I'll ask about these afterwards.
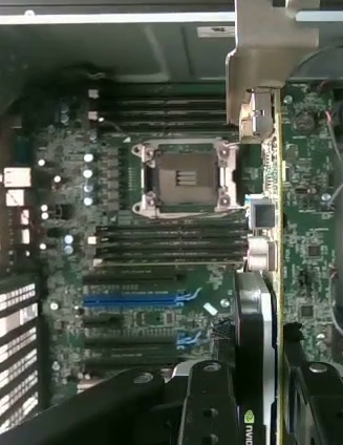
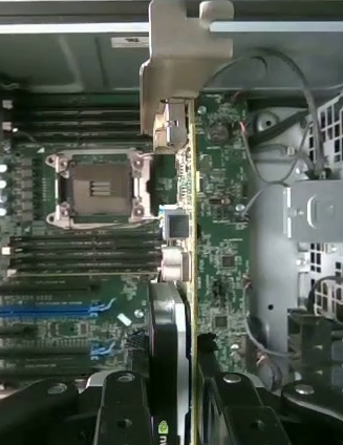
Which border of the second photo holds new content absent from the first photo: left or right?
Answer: Right.
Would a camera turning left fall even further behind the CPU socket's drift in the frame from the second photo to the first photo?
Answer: Yes.
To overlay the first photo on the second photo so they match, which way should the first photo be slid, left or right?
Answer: Left.
